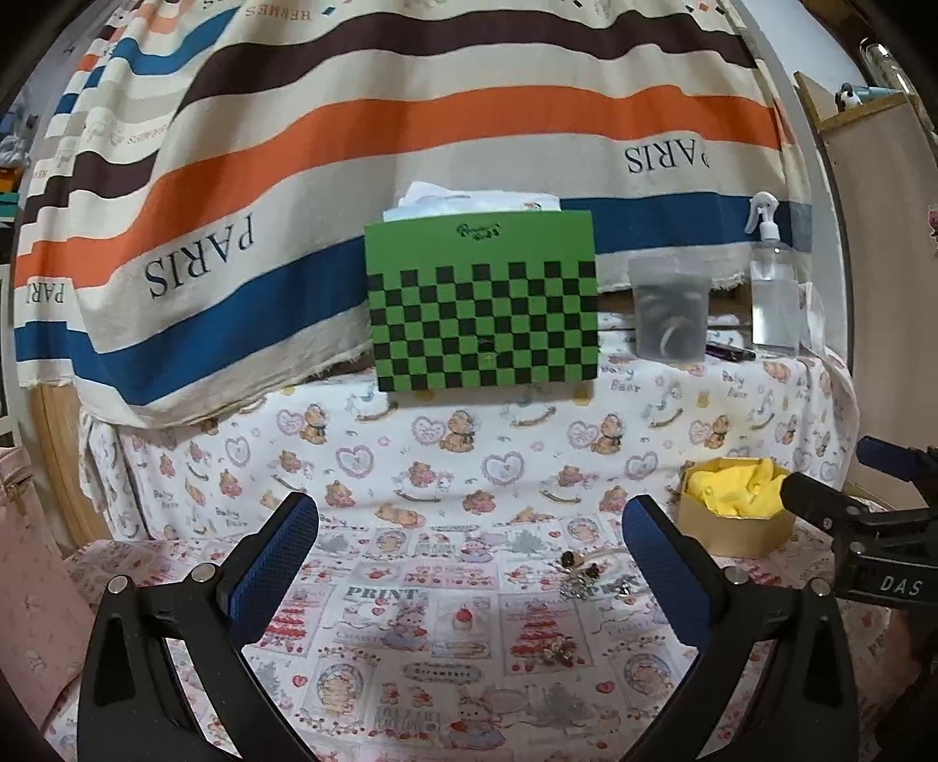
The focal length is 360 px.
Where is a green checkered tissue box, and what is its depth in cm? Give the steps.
Position in the image: (476, 300)
Opposite edges: (477, 214), (487, 386)
Span in pixels = sqrt((487 - 477)^2 + (386 - 214)^2) = 172 px
Real span: about 13.0 cm
Distance = focal length * real span / span in pixels = 360 * 13.0 / 172 = 27.2 cm
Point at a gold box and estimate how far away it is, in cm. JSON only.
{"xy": [724, 536], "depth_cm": 21.7}
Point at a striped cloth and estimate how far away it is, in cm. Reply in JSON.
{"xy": [220, 152], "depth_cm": 22.4}
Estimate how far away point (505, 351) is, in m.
0.266
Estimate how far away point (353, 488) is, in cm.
31.5
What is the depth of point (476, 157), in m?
0.324
